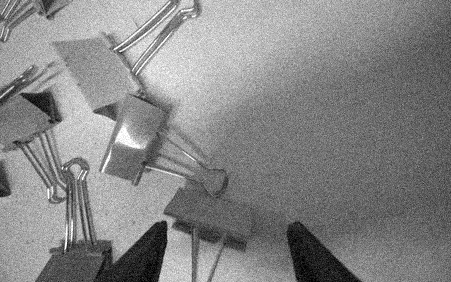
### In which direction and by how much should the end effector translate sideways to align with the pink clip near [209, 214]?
left by 1.0 centimeters

